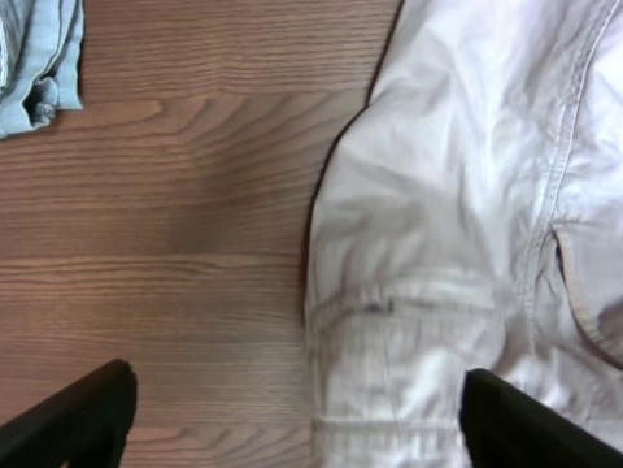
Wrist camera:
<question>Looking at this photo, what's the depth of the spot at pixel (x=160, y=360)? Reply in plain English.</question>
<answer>About 14.4 inches.</answer>
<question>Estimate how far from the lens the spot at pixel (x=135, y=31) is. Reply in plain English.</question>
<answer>Depth: 12.4 inches.</answer>
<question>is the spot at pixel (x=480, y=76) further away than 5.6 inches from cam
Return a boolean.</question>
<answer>True</answer>
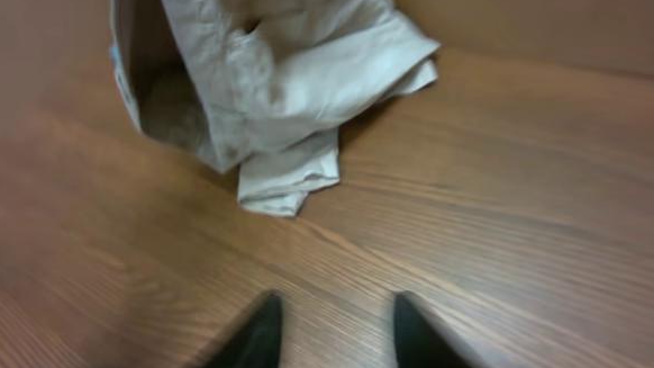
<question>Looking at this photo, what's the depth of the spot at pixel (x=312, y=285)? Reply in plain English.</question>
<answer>About 18.5 inches.</answer>
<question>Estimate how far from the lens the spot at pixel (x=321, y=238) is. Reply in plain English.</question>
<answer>Depth: 19.5 inches.</answer>
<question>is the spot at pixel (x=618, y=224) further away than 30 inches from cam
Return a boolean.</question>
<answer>False</answer>
